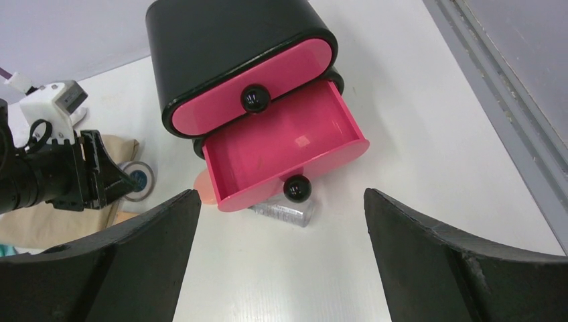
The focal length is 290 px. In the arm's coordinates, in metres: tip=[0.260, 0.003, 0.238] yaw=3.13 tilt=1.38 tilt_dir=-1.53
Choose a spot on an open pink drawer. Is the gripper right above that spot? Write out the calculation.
Open pink drawer: at (281, 143)
Where the gripper would land: (337, 262)
Offset right in the image ≈ -0.047 m
Offset up in the image ≈ 0.130 m
Image right, in the arm's axes = (cos(yaw), sin(yaw)) = (cos(3.13), sin(3.13)) = (-1.000, 0.012)
Image up, in the arm's axes = (-sin(yaw), cos(yaw)) = (-0.012, -1.000)
Move = offset right × image right + offset up × image up = -0.047 × (-1.000, 0.012) + 0.130 × (-0.012, -1.000) = (0.045, -0.131) m
Goal = tip + move = (0.260, 0.003) + (0.045, -0.131) = (0.305, -0.128) m
Distance to move = √(0.045² + (-0.131)²) = 0.139 m
Lined up (within 0.02 m)? 0.139 ≥ 0.02, so no
